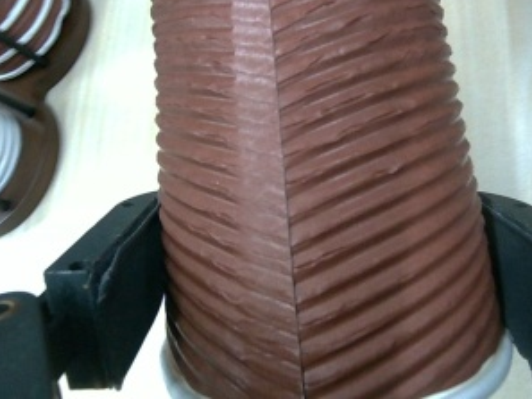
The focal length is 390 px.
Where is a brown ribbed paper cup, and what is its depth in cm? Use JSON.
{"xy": [332, 301], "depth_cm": 5.9}
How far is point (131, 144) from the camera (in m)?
0.239
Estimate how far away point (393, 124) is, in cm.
6.2
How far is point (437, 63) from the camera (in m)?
0.069
